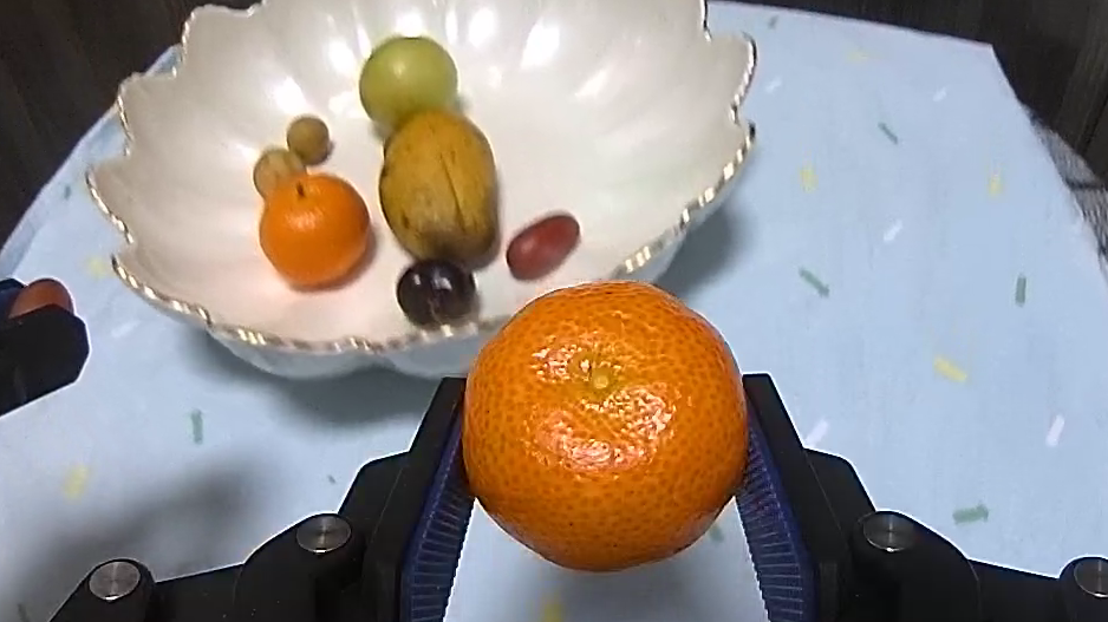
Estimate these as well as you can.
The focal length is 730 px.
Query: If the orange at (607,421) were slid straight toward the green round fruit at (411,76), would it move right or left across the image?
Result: left
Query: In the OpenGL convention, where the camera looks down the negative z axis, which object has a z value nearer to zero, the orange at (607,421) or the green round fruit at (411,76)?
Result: the orange
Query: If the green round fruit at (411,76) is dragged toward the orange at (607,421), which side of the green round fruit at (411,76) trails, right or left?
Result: left
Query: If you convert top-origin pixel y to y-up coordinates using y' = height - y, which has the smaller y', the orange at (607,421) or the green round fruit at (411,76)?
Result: the orange
